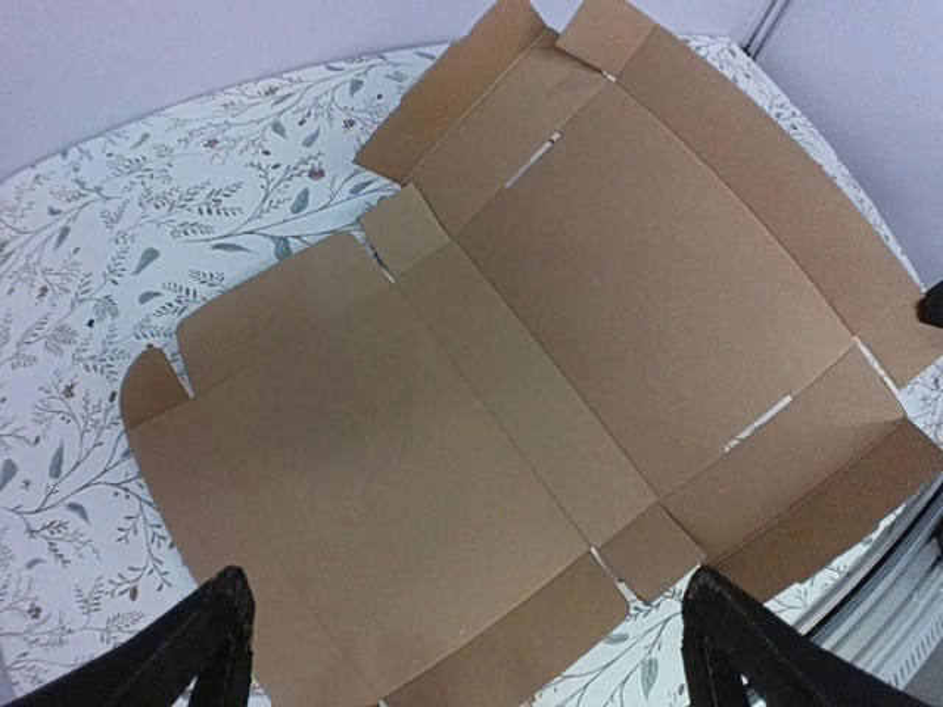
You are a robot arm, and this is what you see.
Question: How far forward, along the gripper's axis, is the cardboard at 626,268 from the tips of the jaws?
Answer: About 0.265 m, forward only.

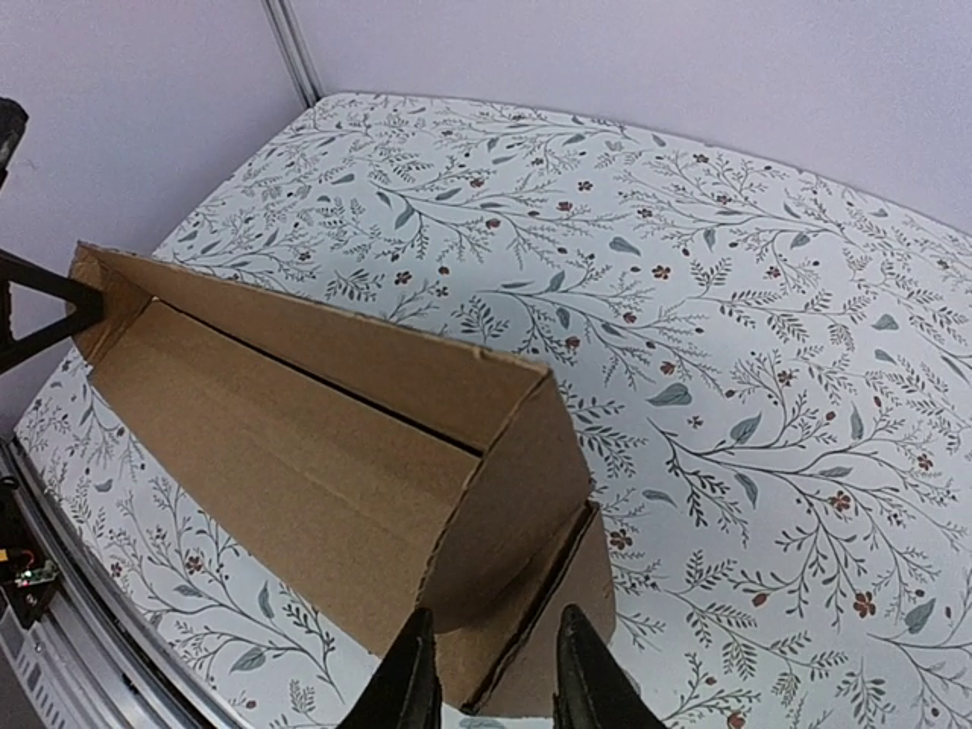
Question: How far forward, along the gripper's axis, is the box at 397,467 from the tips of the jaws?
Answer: About 0.054 m, forward only.

